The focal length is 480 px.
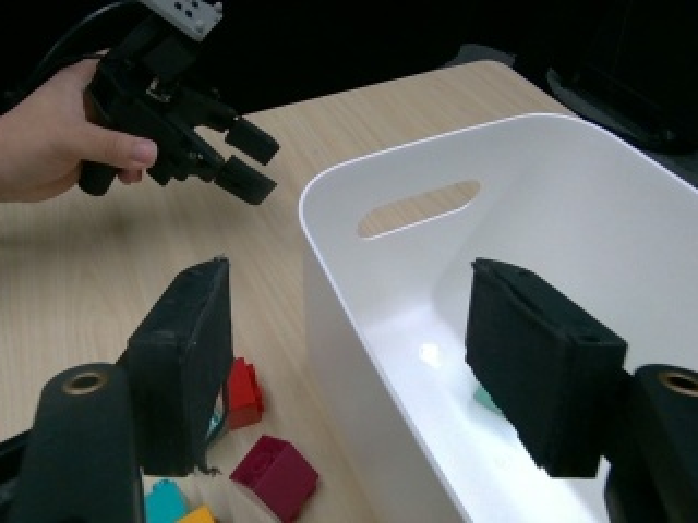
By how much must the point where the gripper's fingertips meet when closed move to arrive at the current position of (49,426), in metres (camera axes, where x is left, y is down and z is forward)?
(0.035, 0.014, -0.059)

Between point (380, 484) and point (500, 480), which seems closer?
point (380, 484)

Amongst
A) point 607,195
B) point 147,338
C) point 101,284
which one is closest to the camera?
point 147,338

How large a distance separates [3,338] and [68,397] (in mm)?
330

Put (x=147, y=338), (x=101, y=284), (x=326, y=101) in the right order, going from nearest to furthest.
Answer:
(x=147, y=338) → (x=101, y=284) → (x=326, y=101)

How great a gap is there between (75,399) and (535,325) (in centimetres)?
6.8

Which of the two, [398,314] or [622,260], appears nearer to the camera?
[622,260]

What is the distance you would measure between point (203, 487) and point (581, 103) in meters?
1.811

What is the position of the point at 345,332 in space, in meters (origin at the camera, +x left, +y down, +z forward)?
(0.002, 0.027, 0.184)

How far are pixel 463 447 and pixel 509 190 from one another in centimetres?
16.0

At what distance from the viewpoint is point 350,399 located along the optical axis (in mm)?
224

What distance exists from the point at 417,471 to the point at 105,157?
25.4 cm

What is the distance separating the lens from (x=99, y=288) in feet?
1.138

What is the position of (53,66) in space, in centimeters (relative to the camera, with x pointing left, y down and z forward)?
(20.1, -13.3, 30.4)

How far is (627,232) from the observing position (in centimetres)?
26.8

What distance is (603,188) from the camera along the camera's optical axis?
0.272 meters

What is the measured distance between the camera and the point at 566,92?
1.721m

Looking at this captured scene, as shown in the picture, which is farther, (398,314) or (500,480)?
(398,314)

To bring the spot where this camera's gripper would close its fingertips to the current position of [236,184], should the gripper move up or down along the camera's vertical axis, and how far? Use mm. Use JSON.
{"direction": "up", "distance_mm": 60}

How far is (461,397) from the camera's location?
312 millimetres

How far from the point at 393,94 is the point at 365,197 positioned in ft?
1.116

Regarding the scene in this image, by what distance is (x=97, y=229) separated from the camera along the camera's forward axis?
0.385 m

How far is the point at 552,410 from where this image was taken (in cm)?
7.4

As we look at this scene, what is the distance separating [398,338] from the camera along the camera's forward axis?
1.104 feet

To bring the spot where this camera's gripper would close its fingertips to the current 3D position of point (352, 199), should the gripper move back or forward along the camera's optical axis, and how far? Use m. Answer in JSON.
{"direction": "forward", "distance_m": 0.134}

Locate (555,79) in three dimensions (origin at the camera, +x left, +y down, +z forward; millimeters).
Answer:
(-717, -638, 1715)

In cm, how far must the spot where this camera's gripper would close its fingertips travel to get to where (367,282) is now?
19.9
